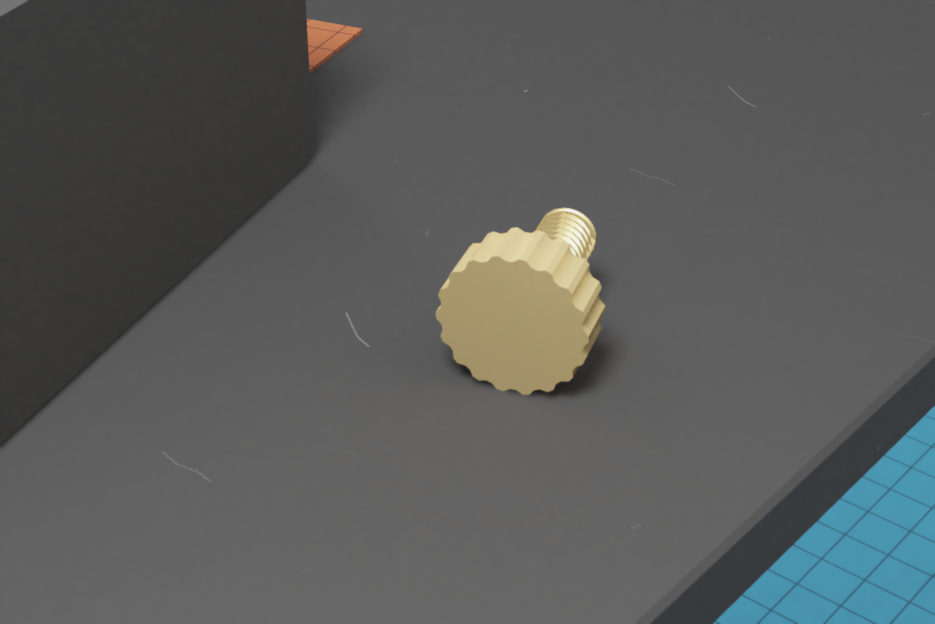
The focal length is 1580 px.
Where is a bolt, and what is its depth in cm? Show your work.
Position in the image: (524, 304)
Edges: (510, 229), (529, 393)
Apparent size = √((529 - 510)² + (393 - 229)²) = 165 px
Physical size ≈ 5.1 cm
Depth = focal length · physical size / apparent size = 1580 · 5.1 / 165 = 48.8 cm
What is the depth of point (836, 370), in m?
0.49
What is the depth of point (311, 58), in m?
0.69
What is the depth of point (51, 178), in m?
0.46
